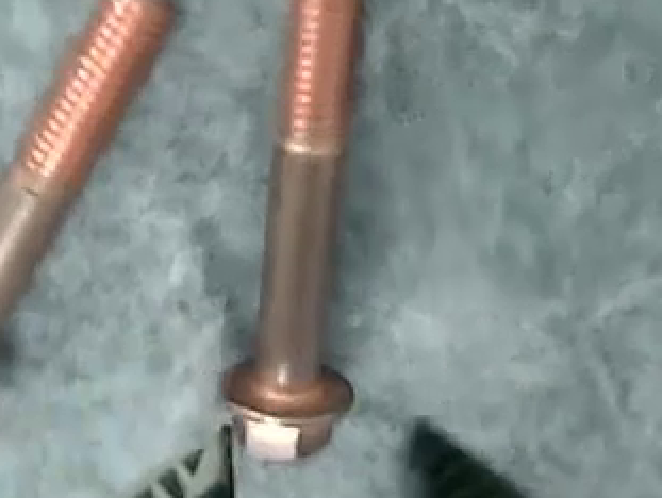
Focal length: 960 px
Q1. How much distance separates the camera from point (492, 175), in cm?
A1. approximately 13.0 centimeters

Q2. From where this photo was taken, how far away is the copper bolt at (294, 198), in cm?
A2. approximately 12.5 centimeters

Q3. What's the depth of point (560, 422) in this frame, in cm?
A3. approximately 14.7 centimeters

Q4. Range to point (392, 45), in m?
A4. approximately 0.123 meters

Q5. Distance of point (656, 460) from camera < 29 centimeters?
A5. yep

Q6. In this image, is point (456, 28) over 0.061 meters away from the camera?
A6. yep

